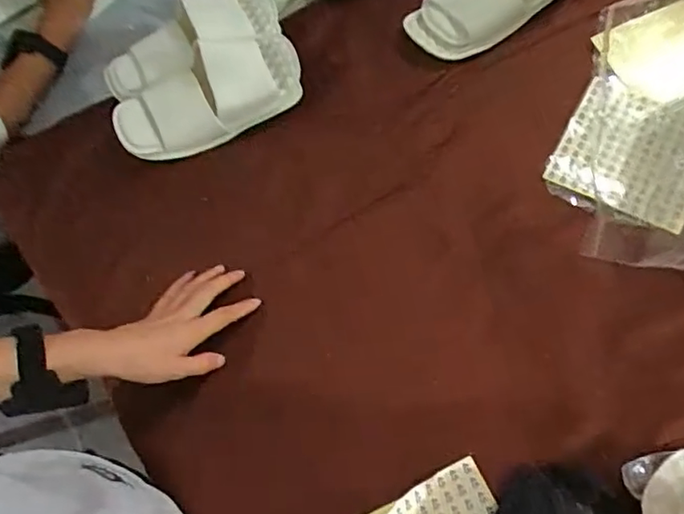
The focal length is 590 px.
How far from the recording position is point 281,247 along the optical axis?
0.735m

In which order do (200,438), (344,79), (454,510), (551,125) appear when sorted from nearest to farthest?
1. (454,510)
2. (200,438)
3. (551,125)
4. (344,79)

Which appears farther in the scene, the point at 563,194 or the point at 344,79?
the point at 344,79

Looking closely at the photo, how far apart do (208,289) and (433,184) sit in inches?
11.95

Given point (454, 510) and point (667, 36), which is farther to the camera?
point (667, 36)

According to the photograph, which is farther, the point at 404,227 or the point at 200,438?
the point at 404,227

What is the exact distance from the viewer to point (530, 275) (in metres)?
0.653

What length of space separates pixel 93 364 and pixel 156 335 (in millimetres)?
60

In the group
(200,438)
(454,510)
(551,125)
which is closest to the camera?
(454,510)

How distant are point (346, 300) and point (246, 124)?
24.5cm

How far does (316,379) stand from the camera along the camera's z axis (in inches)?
26.93

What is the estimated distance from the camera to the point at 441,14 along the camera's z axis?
726 millimetres

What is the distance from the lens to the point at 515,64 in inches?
30.32

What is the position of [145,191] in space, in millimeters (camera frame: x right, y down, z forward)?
(-242, -81, 725)

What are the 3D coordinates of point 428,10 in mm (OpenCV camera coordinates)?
(108, -307, 734)

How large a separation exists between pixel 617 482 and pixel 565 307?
0.184 metres

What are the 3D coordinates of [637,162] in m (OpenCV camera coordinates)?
(0.342, -0.109, 0.682)

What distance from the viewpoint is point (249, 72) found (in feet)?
2.288

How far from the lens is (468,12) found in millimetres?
729

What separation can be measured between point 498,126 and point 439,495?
0.437 meters

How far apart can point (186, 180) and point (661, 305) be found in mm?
554

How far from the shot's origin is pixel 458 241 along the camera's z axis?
702 mm

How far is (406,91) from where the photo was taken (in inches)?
30.22
